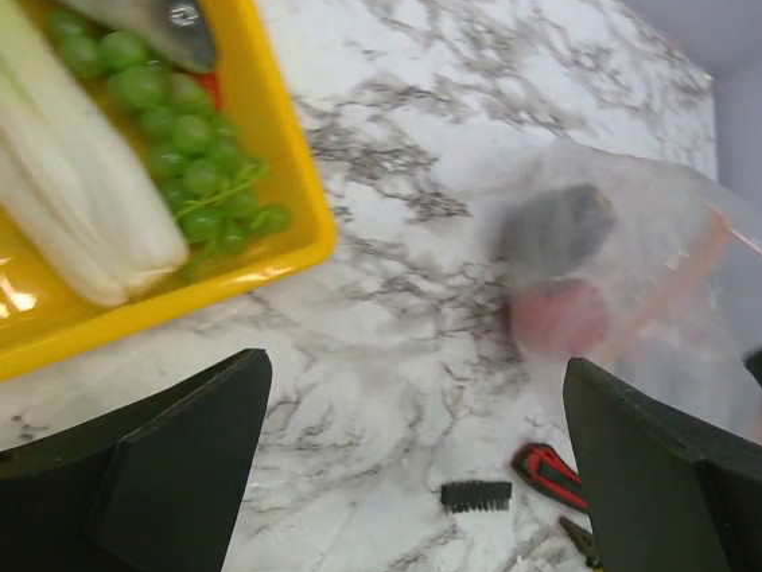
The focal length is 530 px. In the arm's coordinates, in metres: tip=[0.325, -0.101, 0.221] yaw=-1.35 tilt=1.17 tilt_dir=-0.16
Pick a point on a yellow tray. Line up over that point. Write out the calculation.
Yellow tray: pixel (51, 318)
Spot straight below the gripper: (189, 376)
Error right in the image ≈ -0.068 m
Error up in the image ≈ 0.027 m
Image right, in the arm's axes = (cos(yaw), sin(yaw)) = (cos(-1.35), sin(-1.35)) = (0.219, -0.976)
Image up, in the arm's axes = (-sin(yaw), cos(yaw)) = (0.976, 0.219)
Move = error right * image right + error up * image up = -0.068 * (0.219, -0.976) + 0.027 * (0.976, 0.219) = (0.011, 0.072) m
Target = tip + move = (0.325, -0.101) + (0.011, 0.072) = (0.336, -0.029) m
Distance to move = sqrt(0.011^2 + 0.072^2) = 0.073 m
Lined up before moving (within 0.02 m)? 0.073 >= 0.02, so no
